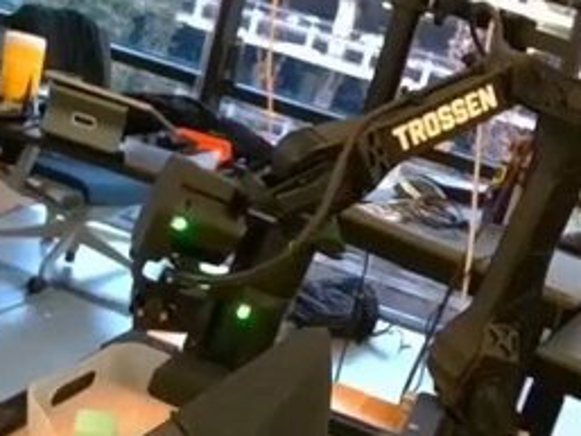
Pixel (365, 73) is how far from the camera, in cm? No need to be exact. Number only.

346

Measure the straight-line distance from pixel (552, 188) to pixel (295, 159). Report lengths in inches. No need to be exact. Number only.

9

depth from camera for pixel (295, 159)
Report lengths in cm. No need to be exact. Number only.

58

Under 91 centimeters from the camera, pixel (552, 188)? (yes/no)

Yes.

